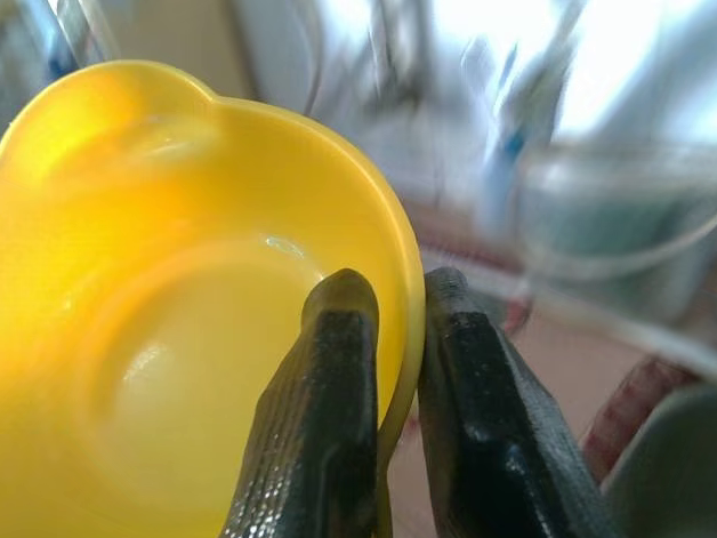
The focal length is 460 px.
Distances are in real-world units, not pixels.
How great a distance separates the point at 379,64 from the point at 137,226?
0.37 metres

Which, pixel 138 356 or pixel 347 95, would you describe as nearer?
pixel 138 356

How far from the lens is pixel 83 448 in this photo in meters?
0.14

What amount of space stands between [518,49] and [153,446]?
266mm

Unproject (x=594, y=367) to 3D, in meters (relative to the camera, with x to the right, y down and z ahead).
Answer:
(0.133, 0.055, 0.260)

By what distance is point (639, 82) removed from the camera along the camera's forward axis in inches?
11.86

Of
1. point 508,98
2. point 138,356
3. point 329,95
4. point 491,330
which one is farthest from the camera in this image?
point 329,95

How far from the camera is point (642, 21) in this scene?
0.29 m

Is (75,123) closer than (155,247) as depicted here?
Yes

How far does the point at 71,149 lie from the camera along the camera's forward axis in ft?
0.45

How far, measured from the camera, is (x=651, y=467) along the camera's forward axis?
26.4 centimetres

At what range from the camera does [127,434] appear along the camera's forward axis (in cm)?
14.3

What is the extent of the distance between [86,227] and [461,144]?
35.1 centimetres

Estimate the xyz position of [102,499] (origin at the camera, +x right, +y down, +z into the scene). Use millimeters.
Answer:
(-73, 66, 132)

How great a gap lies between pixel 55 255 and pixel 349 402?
0.13 meters

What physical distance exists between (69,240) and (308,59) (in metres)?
0.45

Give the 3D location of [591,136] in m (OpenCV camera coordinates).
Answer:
(0.169, -0.096, 0.331)

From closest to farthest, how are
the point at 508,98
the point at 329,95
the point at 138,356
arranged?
the point at 138,356
the point at 508,98
the point at 329,95

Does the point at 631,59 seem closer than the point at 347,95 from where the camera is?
Yes

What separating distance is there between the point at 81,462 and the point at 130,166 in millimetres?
91

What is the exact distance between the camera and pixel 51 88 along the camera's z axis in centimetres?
12.5

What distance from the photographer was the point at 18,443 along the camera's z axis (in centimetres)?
13.5

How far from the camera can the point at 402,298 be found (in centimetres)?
8.6
